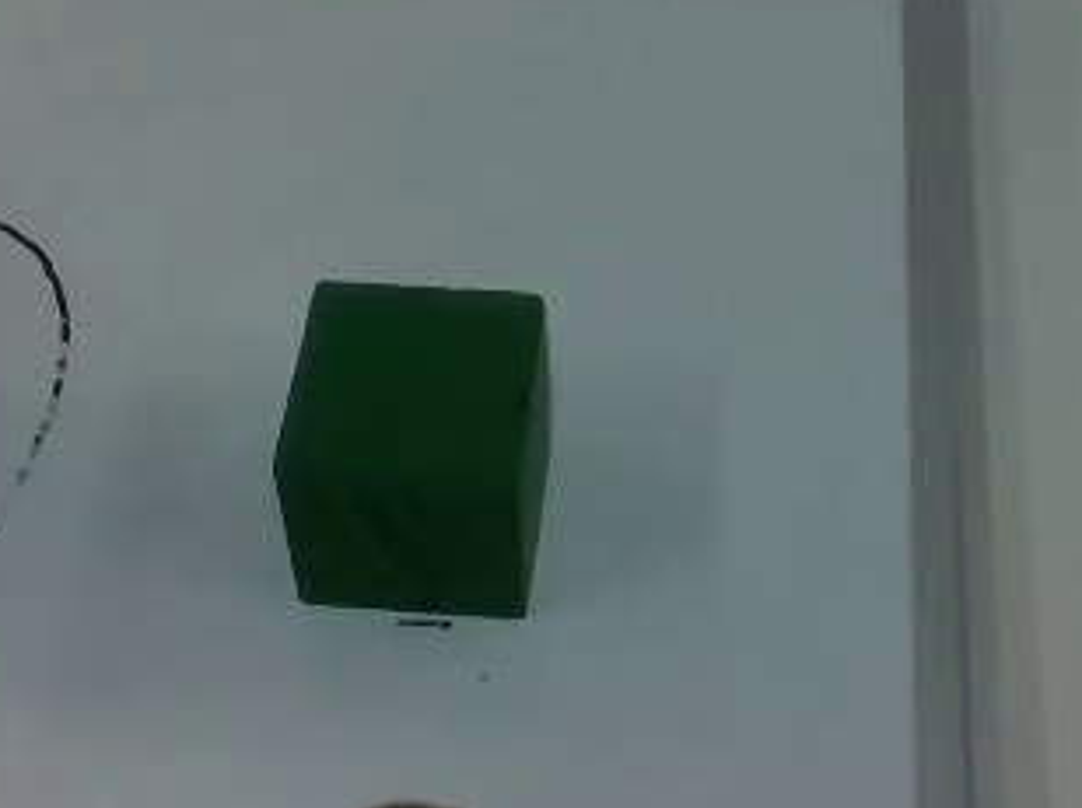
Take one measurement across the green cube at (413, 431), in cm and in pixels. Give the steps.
Real size ≈ 7.0 cm
Edge pixels: (401, 615), (423, 283)
Apparent size = √((423 − 401)² + (615 − 283)²) = 333 px
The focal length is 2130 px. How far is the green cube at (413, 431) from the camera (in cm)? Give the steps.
Depth = focal length × real size ÷ apparent size = 2130 × 7.0 ÷ 333 = 44.8 cm
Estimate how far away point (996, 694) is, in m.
0.43
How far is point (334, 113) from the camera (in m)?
0.55
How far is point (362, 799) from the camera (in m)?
0.42
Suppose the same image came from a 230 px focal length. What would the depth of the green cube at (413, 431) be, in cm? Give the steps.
Depth = focal length × real size ÷ apparent size = 230 × 7.0 ÷ 333 = 4.8 cm
